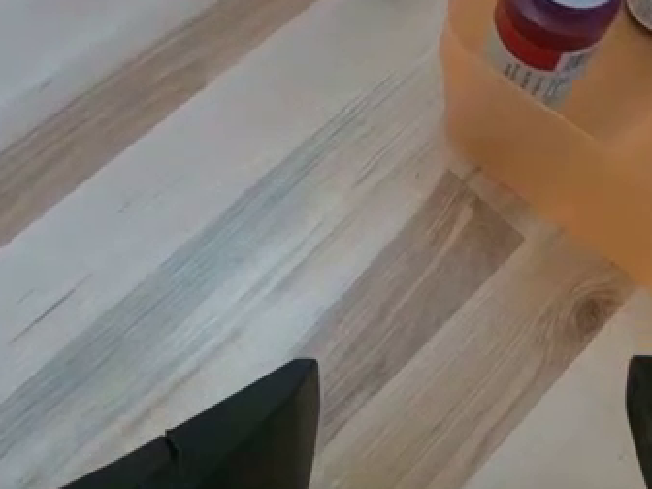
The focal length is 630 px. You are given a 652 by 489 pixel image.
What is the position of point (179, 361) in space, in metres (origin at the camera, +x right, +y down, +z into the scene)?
(-0.050, 0.041, 0.227)

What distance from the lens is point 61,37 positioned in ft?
0.885

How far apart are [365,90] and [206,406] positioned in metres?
0.136

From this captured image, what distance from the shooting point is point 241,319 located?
9.09 inches

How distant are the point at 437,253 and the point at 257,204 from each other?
0.231ft

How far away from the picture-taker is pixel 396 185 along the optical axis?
24.5cm

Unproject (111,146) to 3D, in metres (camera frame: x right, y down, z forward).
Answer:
(-0.079, -0.036, 0.254)

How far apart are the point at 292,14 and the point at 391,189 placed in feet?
0.286

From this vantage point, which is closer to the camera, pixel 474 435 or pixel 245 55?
pixel 474 435

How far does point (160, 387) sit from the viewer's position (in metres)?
0.225

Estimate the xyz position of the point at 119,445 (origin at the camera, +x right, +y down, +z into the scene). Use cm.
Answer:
(-6.8, 6.8, 21.9)

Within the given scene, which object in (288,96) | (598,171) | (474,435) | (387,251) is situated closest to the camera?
(598,171)

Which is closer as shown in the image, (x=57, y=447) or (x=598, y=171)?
(x=598, y=171)

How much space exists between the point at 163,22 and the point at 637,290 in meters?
0.217

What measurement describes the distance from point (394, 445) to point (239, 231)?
0.096m

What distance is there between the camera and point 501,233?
0.237 meters

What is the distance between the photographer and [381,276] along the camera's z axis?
0.767ft

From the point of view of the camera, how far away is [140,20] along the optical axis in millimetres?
272

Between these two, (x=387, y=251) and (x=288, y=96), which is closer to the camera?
(x=387, y=251)

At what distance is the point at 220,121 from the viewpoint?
0.840ft

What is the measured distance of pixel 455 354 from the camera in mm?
223

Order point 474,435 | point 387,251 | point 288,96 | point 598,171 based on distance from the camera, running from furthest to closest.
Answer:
1. point 288,96
2. point 387,251
3. point 474,435
4. point 598,171

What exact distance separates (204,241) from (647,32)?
208 millimetres
